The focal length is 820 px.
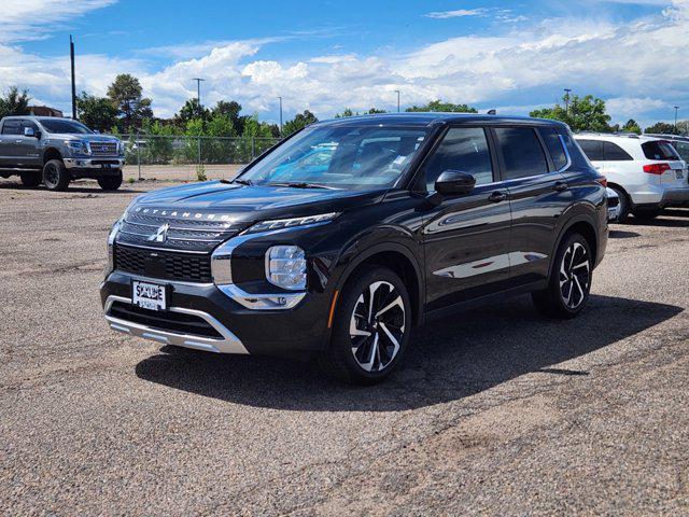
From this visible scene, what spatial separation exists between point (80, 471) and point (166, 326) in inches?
50.4

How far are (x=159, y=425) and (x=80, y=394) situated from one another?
84 cm

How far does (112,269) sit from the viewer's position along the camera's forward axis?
5430 mm

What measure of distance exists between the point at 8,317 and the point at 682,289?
6872 millimetres

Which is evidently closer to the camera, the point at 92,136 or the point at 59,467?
the point at 59,467

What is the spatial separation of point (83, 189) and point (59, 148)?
233 cm

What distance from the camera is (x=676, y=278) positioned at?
9.65 m

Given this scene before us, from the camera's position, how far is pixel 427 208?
5598 millimetres

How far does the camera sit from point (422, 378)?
547 cm

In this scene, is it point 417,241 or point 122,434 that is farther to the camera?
point 417,241

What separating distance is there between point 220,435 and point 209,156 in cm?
3426

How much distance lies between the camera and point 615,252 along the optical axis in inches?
473

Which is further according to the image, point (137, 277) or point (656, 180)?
point (656, 180)

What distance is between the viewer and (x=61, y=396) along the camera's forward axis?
5.04m

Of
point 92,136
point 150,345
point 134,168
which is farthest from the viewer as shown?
point 134,168

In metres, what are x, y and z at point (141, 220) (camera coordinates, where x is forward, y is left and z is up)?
(5.29, 1.31, 0.25)

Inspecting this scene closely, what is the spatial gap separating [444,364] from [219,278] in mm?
1882

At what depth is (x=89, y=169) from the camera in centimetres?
2286

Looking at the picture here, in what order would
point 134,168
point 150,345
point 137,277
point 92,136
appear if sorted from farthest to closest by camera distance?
point 134,168 > point 92,136 > point 150,345 > point 137,277

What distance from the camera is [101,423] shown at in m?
4.57

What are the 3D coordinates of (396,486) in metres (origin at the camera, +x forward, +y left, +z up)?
(3.76, -0.24, -1.05)

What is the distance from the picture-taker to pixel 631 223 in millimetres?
16672

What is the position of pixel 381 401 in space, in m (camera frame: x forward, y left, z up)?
(5.00, -0.23, -0.87)
